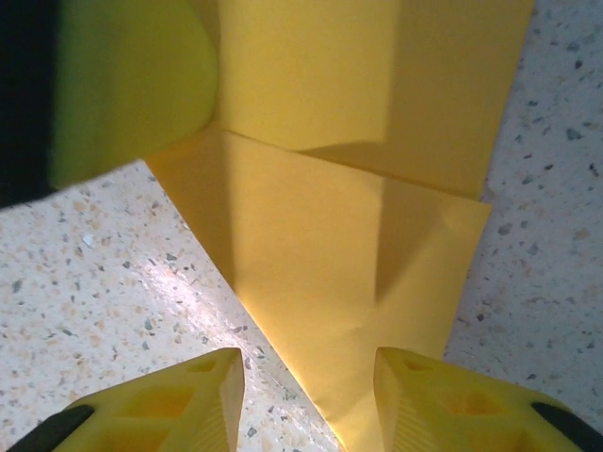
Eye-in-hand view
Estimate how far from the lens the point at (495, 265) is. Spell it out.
Eleven centimetres.
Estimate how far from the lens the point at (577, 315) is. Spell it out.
Eleven centimetres.
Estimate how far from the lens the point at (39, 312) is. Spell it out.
Fourteen centimetres.
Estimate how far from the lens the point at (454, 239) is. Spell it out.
Eleven centimetres.
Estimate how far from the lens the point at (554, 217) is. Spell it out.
Eleven centimetres.
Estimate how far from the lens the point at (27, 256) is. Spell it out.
Fourteen centimetres.
